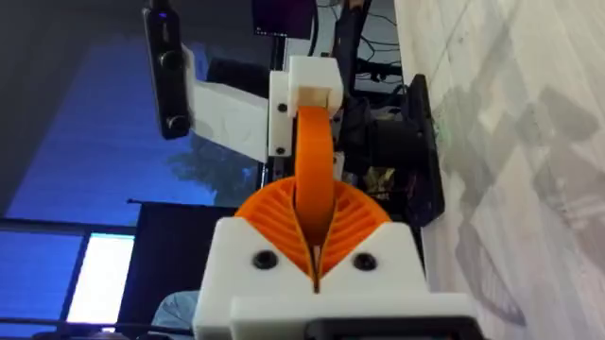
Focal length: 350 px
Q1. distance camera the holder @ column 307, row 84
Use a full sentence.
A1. As far as I can tell, the holder @ column 307, row 84 is 21.4 centimeters from the camera.

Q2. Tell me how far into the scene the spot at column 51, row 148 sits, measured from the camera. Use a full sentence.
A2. The camera is separated from the spot at column 51, row 148 by 237.6 centimeters.

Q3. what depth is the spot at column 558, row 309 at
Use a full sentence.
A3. The spot at column 558, row 309 sits 22.1 centimeters from the camera.

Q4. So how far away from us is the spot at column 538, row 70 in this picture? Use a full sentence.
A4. Looking through the camera, the spot at column 538, row 70 is about 26.0 centimeters away.

